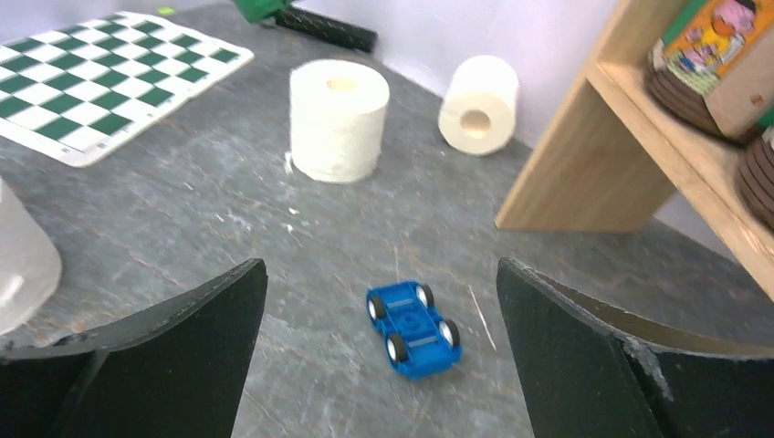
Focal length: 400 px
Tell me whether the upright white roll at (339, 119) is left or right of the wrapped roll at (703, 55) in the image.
Left
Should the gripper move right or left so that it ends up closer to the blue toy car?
Right
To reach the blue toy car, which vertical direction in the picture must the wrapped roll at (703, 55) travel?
Down
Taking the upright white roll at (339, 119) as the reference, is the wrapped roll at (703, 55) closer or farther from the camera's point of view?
Closer
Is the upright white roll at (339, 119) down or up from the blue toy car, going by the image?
Up
